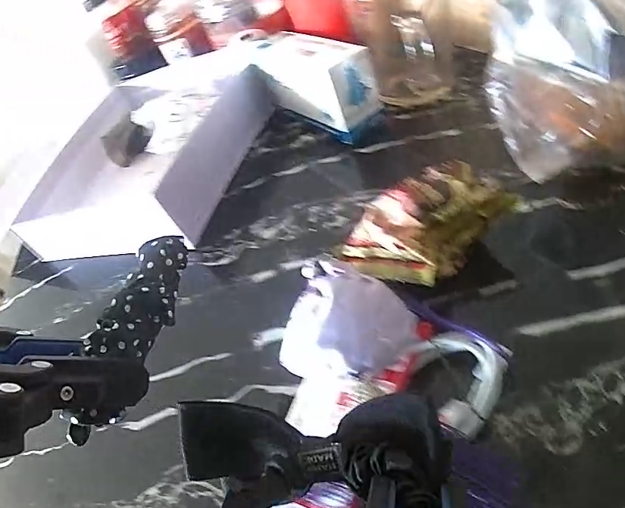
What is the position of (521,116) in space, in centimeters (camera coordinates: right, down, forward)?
(12.7, -9.5, 27.0)

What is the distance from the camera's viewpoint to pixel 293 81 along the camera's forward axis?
1.209 ft

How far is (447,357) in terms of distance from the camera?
0.747 feet

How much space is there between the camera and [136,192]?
0.44 m

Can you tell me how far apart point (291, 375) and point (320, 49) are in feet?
0.81

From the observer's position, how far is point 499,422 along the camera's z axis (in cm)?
19.8

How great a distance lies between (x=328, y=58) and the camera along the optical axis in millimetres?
329

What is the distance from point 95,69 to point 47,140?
27.7 centimetres

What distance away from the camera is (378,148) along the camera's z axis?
13.93 inches

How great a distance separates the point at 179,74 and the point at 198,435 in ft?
1.51

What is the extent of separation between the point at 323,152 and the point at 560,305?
0.22 metres

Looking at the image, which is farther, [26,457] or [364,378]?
[26,457]

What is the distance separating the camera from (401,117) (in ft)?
1.23

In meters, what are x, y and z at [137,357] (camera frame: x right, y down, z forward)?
(-0.072, 0.038, 0.177)

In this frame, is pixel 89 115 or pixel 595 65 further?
pixel 89 115

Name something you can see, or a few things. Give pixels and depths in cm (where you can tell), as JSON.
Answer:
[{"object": "dotted fabric", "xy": [145, 299], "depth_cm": 18.9}, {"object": "black bow tie", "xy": [266, 443]}]

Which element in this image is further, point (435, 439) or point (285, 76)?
point (285, 76)

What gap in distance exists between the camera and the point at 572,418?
0.607ft
